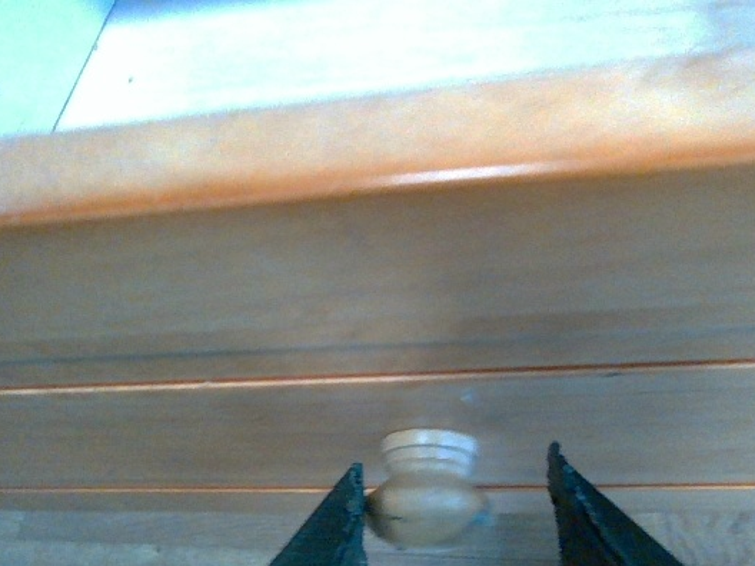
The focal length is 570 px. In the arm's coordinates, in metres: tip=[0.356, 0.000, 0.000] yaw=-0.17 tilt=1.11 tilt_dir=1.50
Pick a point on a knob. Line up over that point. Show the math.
Knob: at (426, 492)
Going straight down, the gripper lands at: (449, 480)
Offset right in the picture ≈ -0.005 m
Offset up in the picture ≈ -0.002 m
Picture right, in the arm's axes = (cos(yaw), sin(yaw)) = (cos(-0.17), sin(-0.17)) = (0.986, -0.169)
Picture up, in the arm's axes = (-sin(yaw), cos(yaw)) = (0.169, 0.986)
Move = offset right * picture right + offset up * picture up = -0.005 * (0.986, -0.169) + (-0.002) * (0.169, 0.986) = (-0.005, -0.001) m
Target = tip + move = (0.356, 0.000) + (-0.005, -0.001) = (0.351, -0.001) m
Distance to move = sqrt((-0.005)^2 + (-0.001)^2) = 0.005 m
Lined up before the move (within 0.02 m)? 0.005 < 0.02, so yes
